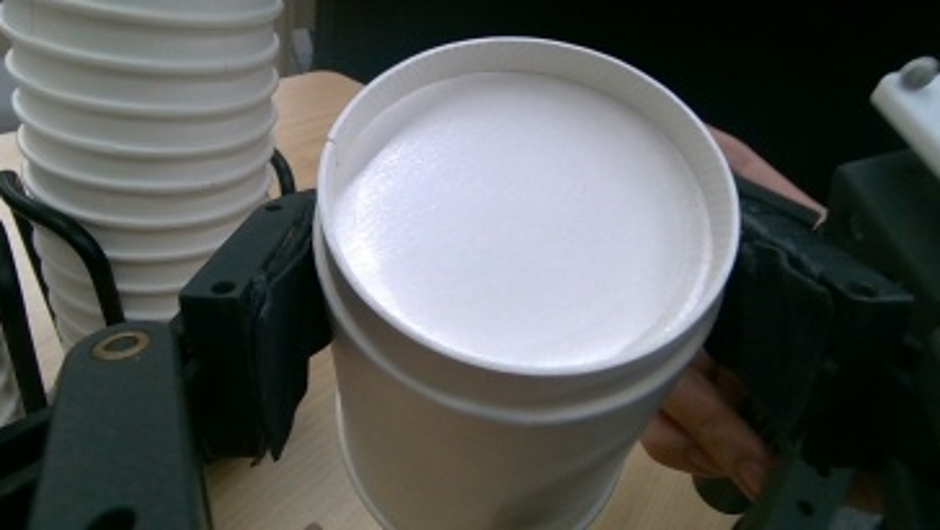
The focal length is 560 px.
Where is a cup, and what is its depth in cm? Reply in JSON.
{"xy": [525, 226], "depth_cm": 8.9}
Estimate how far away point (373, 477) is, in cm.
10.8
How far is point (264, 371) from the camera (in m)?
0.078
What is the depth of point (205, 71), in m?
0.175
